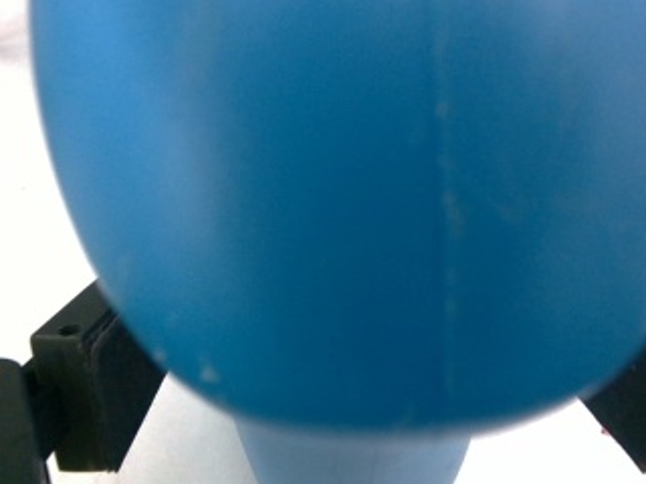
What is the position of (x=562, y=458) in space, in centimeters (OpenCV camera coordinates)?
(8.2, 7.4, 15.0)

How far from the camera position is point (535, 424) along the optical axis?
0.16 metres

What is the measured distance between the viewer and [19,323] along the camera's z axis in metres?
0.19

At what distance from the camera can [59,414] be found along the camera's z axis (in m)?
0.06

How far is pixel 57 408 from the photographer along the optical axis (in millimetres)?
64

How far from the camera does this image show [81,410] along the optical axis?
0.07m

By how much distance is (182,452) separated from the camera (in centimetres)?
15.5

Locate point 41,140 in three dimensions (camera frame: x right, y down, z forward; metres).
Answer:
(-0.181, -0.066, 0.277)

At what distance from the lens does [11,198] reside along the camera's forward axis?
24.3 cm

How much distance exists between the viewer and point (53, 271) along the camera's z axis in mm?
209

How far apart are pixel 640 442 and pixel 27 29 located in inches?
19.40

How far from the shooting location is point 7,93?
12.39 inches

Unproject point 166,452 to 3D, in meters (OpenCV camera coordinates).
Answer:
(-0.056, 0.075, 0.155)
